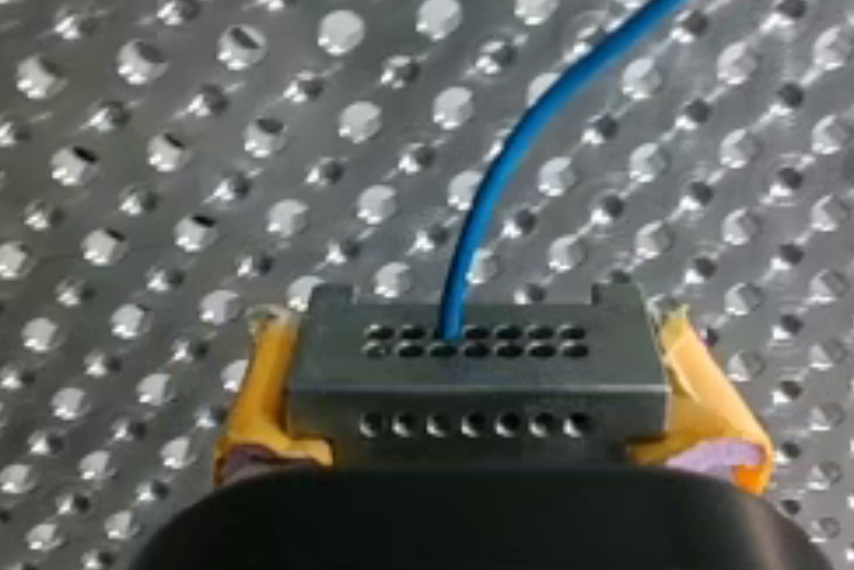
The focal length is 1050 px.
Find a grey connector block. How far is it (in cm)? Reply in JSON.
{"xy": [540, 393], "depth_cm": 10.9}
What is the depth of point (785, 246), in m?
0.244
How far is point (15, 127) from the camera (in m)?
0.216
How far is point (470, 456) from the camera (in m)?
0.113
